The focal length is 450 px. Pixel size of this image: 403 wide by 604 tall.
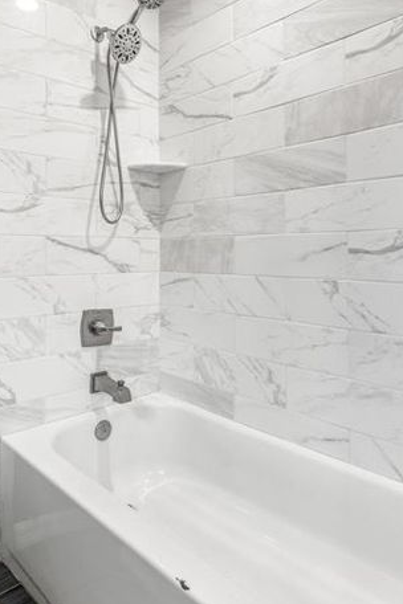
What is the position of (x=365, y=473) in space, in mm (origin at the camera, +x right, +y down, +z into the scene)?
(490, 516, 1461)

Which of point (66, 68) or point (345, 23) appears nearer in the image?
point (345, 23)

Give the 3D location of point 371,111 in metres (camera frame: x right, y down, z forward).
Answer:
(0.51, -0.58, 1.38)

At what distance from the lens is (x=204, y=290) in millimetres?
1924

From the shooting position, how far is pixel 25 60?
1577mm

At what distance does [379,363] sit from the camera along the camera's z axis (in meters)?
1.42

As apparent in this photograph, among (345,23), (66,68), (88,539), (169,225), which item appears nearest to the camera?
(88,539)

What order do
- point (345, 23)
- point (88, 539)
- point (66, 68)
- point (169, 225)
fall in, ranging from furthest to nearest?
point (169, 225), point (66, 68), point (345, 23), point (88, 539)

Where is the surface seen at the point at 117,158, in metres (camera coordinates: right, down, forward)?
(-0.36, -0.62, 1.87)

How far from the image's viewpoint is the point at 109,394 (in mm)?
1895

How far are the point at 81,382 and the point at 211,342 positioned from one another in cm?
56

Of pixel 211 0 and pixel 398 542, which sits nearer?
pixel 398 542

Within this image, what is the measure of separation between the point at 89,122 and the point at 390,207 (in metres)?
1.19

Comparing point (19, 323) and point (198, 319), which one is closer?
point (19, 323)

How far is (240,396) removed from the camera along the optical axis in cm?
181

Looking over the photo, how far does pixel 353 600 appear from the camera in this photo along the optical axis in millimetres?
1367

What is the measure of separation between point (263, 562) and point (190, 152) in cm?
155

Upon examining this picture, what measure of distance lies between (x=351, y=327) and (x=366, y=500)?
509 millimetres

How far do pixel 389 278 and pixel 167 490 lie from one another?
120cm

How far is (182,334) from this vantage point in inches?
80.1

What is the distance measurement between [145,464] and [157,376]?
15.2 inches

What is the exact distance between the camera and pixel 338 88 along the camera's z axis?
1443mm

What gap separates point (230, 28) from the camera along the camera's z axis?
1738 mm
